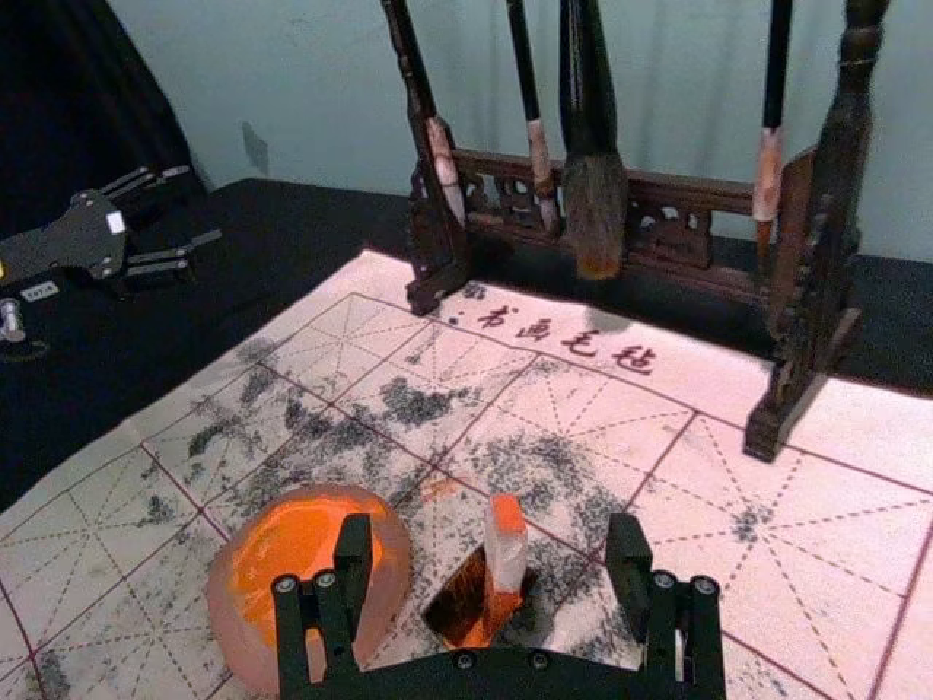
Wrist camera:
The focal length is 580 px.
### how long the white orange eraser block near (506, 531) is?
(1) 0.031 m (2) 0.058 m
1

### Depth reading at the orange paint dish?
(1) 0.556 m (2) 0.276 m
2

